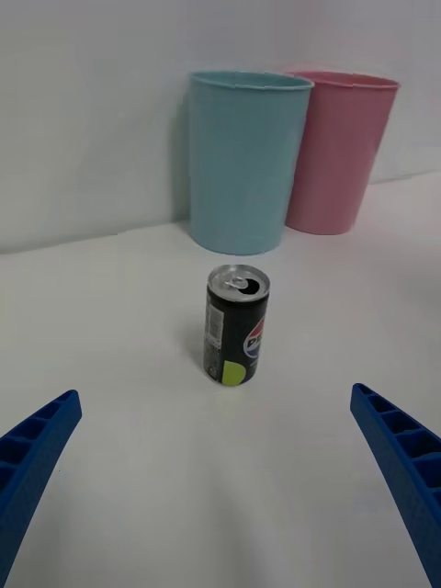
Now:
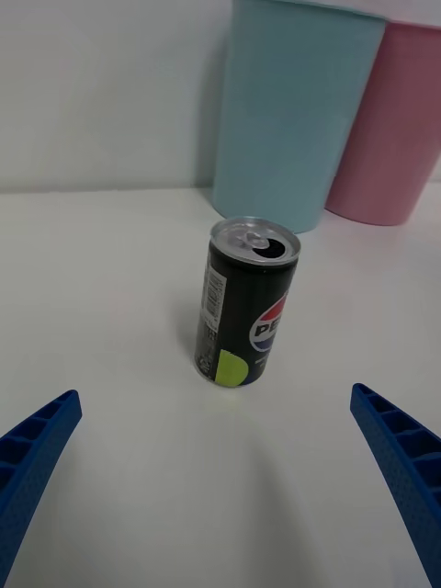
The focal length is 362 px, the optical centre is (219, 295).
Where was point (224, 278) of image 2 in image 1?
[222, 312]
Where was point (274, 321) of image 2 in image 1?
[259, 335]
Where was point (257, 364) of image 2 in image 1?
[251, 366]
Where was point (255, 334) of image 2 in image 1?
[247, 346]
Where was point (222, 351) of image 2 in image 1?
[226, 361]
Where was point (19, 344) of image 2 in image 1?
[71, 379]
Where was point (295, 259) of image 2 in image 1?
[267, 293]
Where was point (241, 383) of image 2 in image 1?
[241, 382]
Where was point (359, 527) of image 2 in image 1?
[333, 463]
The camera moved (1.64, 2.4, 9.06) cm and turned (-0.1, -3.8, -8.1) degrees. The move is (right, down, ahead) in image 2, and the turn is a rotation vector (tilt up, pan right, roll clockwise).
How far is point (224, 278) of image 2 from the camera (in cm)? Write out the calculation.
Same point in image 1: (222, 312)
Lens distortion: small
Corrected for the turn = (222, 312) rotated by (0.1, 3.8, 8.1) degrees = (244, 313)
Disparity in y = 313 − 278 = 35 px
Pixels from centre = 313 − 295 = 18 px
Depth = (focal length × move down − pixels from centre × move ahead) / disparity = (362 × 2.4 − 18 × 9.06) / 35 = (868.8 − 163.08) / 35 = 705.72 / 35 = 20.2 cm
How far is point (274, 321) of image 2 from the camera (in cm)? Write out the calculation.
Same point in image 1: (259, 335)
Lens distortion: small
Corrected for the turn = (259, 335) rotated by (0.1, 3.8, 8.1) degrees = (277, 342)
Disparity in y = 342 − 321 = 21 px
Pixels from centre = 342 − 295 = 47 px
Depth = (focal length × move down − pixels from centre × move ahead) / disparity = (362 × 2.4 − 47 × 9.06) / 21 = (868.8 − 425.82) / 21 = 442.98 / 21 = 21.1 cm
